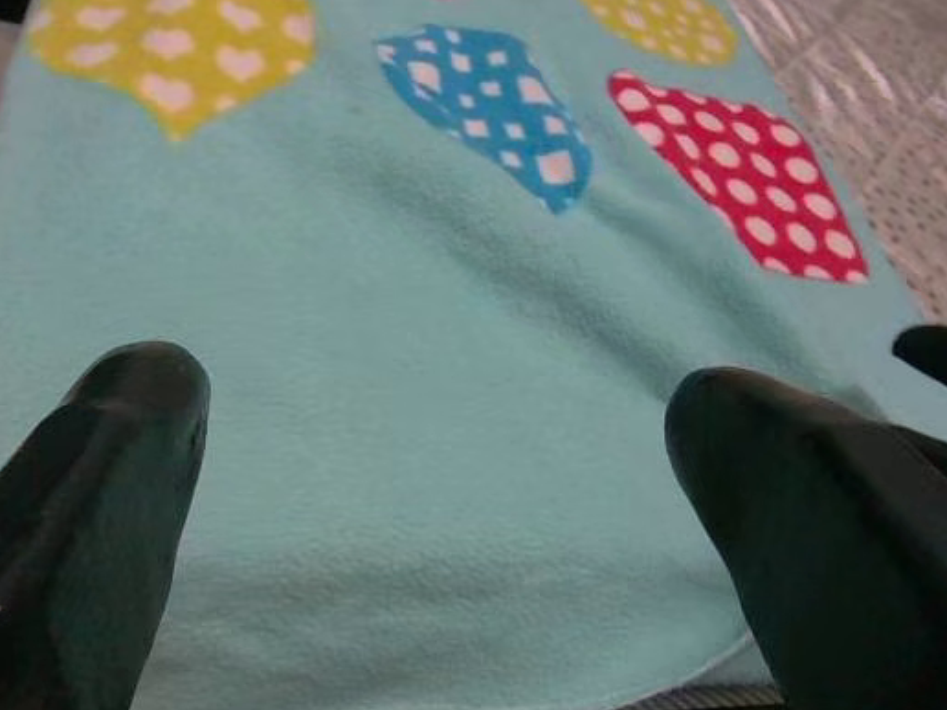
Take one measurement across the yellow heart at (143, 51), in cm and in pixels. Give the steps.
True size: about 12.1 cm
Edge pixels: (42, 60), (312, 37)
Size in the image = sqrt((312 - 42)^2 + (60 - 37)^2) = 271 px
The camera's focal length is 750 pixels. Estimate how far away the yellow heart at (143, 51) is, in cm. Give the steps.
Depth = focal length * true size / size in the image = 750 * 12.1 / 271 = 33.5 cm
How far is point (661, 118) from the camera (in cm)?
44.2
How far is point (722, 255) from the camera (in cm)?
35.0
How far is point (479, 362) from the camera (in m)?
0.281
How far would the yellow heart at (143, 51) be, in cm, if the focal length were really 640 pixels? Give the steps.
Depth = focal length * true size / size in the image = 640 * 12.1 / 271 = 28.6 cm
